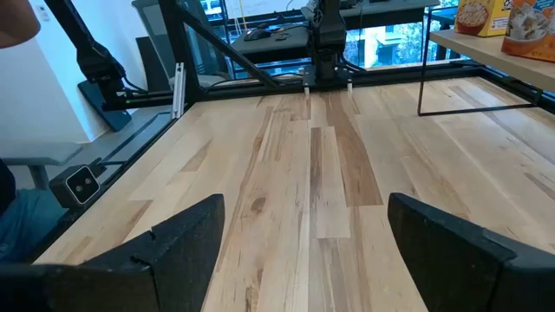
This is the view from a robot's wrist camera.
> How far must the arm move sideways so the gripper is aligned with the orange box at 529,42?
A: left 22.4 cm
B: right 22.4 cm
B
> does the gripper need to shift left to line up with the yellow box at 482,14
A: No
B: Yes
A
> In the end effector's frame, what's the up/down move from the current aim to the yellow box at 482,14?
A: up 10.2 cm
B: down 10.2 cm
A
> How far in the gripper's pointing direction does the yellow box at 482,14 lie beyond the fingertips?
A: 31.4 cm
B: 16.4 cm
A
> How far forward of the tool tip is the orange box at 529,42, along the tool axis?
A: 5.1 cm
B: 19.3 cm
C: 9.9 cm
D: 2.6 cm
B
